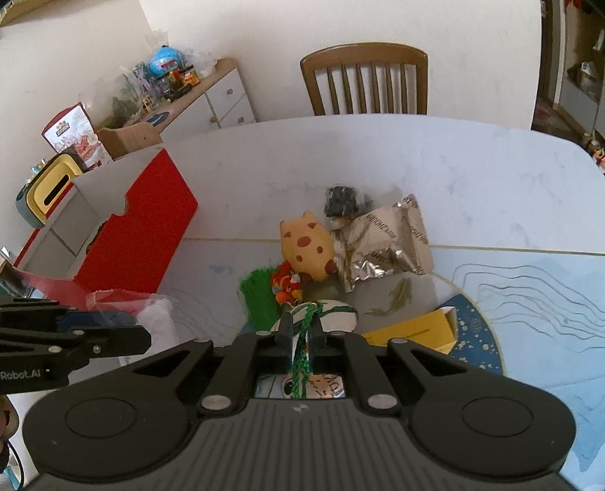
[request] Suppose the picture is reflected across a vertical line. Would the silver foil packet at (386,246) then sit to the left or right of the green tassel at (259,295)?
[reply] Left.
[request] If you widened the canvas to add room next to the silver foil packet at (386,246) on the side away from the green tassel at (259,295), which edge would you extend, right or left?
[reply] Right.
